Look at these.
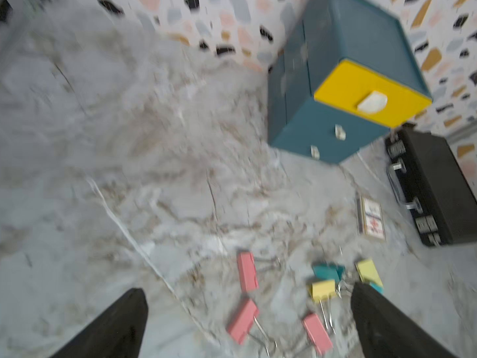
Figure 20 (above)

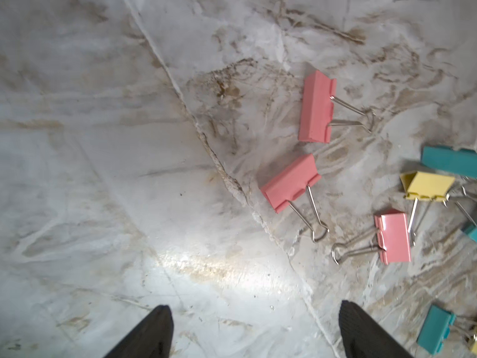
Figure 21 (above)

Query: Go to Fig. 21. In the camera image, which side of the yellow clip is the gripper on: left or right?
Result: Left.
